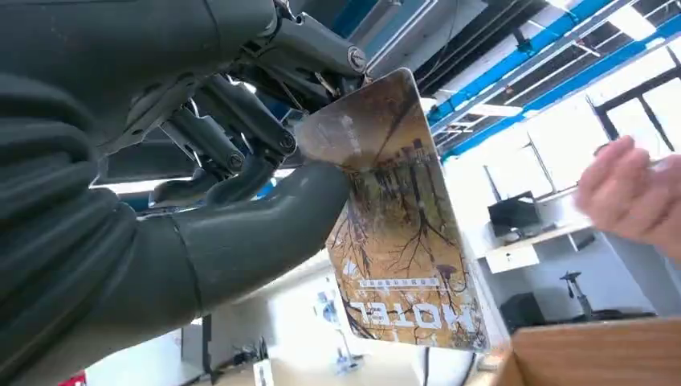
the spot at (450, 360) observed depth:
48cm
the spot at (446, 359) depth:
48cm
